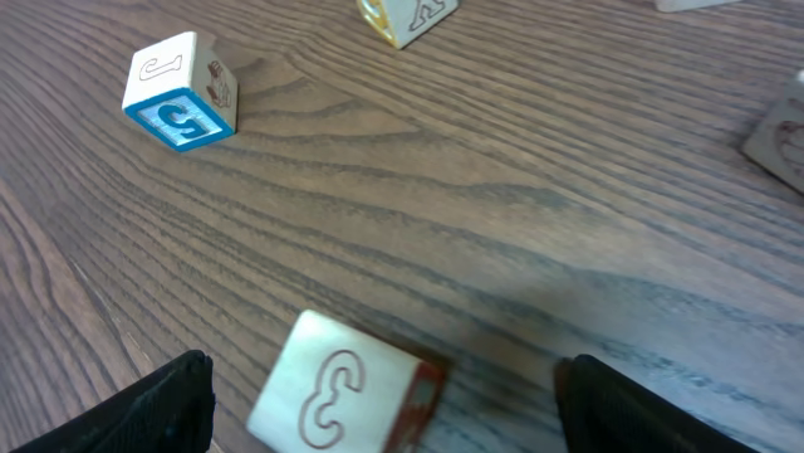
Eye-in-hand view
the numbered cube near [180, 98] offset from the jaw tips along pointing direction (metres):
0.084
the pale printed cube near [774, 145] offset from the jaw tips along pointing direction (metres):
0.029
required lateral move for the numbered cube near [180, 98]:
left
